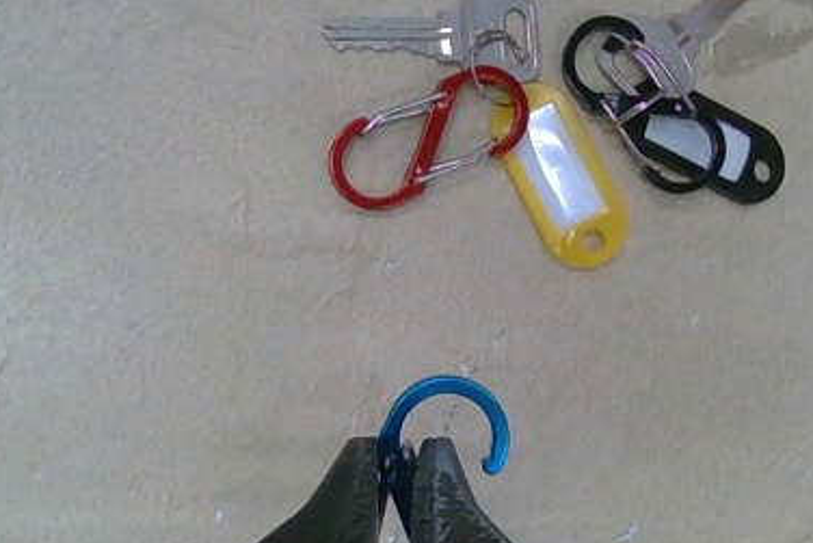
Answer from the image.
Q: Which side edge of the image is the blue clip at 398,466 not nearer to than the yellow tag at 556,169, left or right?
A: right
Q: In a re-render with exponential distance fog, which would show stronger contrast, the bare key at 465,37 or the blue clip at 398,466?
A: the blue clip
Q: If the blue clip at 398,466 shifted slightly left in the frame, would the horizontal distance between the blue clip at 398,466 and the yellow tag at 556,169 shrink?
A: no
